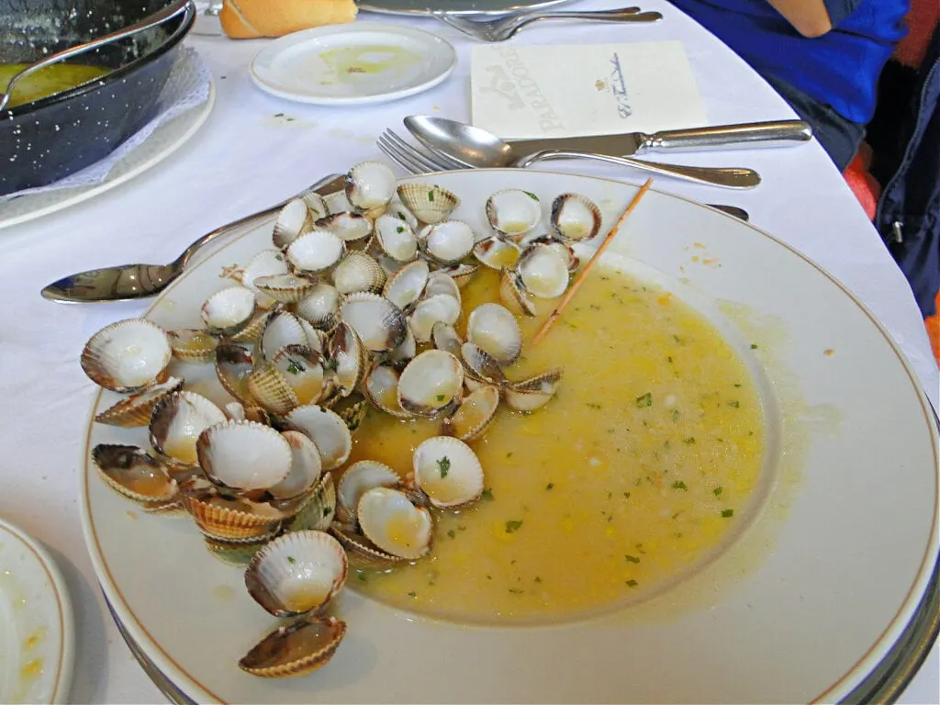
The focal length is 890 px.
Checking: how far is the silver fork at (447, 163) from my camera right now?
About 47.2 cm
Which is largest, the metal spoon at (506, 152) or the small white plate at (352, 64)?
The metal spoon
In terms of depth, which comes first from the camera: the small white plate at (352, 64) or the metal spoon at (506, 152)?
The metal spoon
